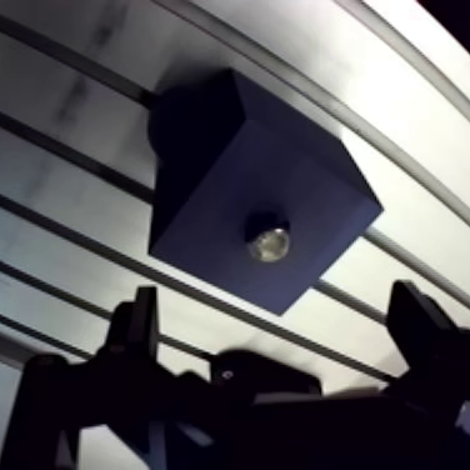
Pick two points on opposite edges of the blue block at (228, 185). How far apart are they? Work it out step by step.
True size ≈ 11.1 cm
Opposite edges: (148, 132), (337, 258)
Size in the image = √((337 − 148)² + (258 − 132)²) = 227 px
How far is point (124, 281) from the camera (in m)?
0.311
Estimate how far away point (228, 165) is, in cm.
18.3
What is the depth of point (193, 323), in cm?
33.4
